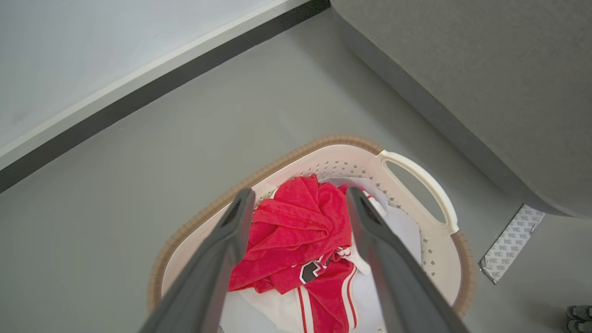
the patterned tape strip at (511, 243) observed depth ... 37.8 centimeters
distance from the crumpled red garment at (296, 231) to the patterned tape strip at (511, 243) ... 39.5 centimeters
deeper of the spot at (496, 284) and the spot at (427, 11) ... The spot at (496, 284)
